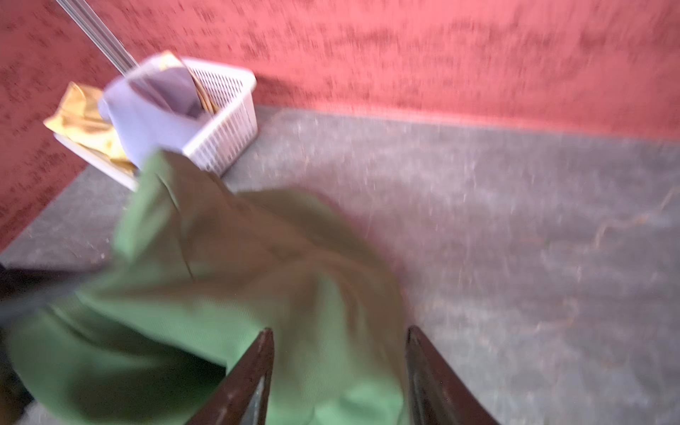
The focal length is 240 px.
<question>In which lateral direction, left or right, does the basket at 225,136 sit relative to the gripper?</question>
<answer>Left</answer>
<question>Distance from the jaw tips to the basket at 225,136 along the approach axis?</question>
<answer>36.3 cm</answer>
